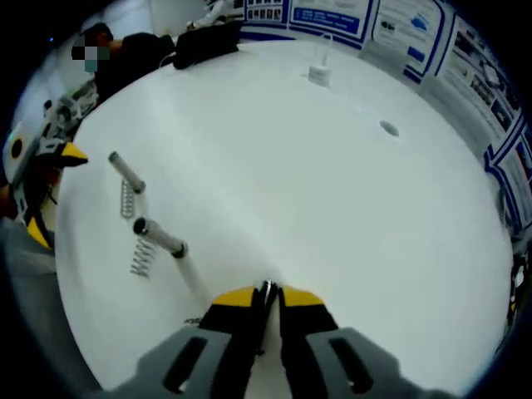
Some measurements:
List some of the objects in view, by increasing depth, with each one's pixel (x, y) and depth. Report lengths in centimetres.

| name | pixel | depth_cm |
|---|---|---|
| metal cylinder | [149, 229] | 8.3 |
| metal spring | [143, 257] | 12.5 |
| metal cylinder | [137, 184] | 14.7 |
| metal spring | [127, 194] | 15.3 |

